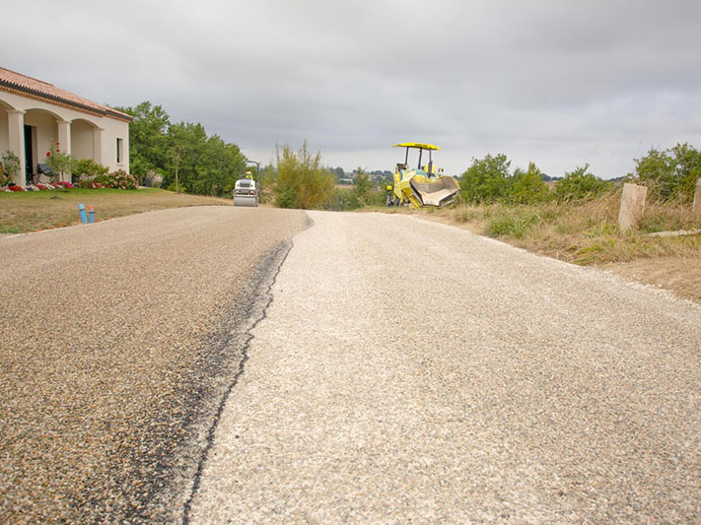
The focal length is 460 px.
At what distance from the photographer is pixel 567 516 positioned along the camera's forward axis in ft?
4.84

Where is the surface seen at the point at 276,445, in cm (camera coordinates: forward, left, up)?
(183, 29, -72)

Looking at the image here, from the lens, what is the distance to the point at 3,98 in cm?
1737

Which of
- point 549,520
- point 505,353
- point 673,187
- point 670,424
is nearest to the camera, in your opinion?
point 549,520

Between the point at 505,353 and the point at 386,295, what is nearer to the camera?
the point at 505,353

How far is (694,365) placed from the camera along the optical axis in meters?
2.68

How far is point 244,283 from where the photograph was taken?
177 inches

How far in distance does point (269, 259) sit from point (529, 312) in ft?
10.8

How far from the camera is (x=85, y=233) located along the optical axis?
25.4 ft

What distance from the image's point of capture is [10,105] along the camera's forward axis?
58.4 ft

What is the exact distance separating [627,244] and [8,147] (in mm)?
22603

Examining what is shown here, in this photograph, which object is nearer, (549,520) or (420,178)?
(549,520)

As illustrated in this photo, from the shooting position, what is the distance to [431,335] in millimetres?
3126

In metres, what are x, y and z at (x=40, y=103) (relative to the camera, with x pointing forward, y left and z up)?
(19.44, 12.85, 6.59)

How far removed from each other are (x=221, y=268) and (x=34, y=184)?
19037 mm

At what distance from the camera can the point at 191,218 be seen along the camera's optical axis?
437 inches

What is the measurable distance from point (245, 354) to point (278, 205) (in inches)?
1063

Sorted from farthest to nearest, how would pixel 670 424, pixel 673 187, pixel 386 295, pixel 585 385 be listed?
pixel 673 187, pixel 386 295, pixel 585 385, pixel 670 424

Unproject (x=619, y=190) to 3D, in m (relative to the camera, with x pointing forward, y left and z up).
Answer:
(8.28, -4.86, 1.30)

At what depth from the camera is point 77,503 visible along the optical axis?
1.48 m

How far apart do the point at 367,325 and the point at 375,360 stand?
0.65 meters

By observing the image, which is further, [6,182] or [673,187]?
[6,182]

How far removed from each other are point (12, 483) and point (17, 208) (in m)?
13.0
